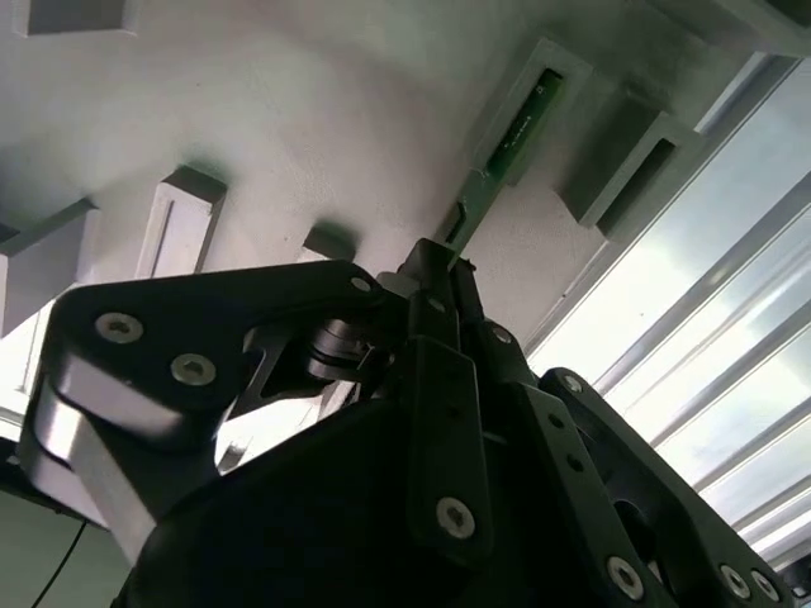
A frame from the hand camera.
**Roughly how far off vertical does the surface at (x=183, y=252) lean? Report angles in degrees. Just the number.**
85

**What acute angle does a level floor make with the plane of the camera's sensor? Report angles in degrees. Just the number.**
34

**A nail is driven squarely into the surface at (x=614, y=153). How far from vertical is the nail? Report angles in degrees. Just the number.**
90

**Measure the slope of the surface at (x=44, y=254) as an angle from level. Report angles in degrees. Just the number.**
87

